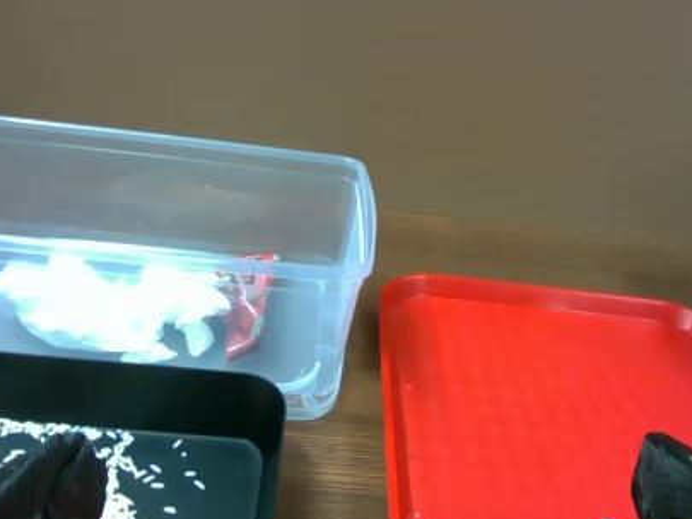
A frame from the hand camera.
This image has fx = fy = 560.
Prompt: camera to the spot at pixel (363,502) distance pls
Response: ~11.3 inches

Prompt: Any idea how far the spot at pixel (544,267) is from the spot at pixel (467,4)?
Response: ~10.4 inches

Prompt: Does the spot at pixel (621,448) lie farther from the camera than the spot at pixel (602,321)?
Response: no

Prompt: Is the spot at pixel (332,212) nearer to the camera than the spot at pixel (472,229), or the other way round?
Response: the spot at pixel (332,212)

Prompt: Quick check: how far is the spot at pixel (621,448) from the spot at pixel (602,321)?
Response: ~5.9 inches

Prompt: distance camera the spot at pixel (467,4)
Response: ~20.7 inches

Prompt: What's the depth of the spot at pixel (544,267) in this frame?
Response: ~21.4 inches

